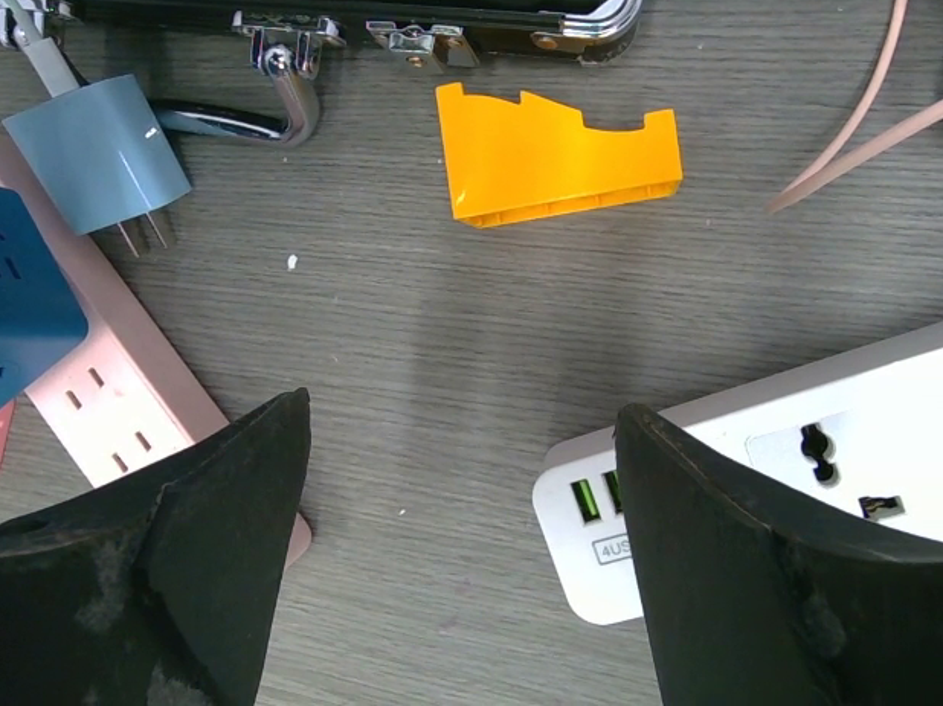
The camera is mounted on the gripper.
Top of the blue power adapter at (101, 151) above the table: 4.0 cm
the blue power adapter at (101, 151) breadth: 4.3 cm
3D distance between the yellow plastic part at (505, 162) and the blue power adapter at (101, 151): 13.4 cm
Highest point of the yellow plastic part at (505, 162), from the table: 3.2 cm
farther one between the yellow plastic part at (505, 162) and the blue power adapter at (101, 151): the blue power adapter
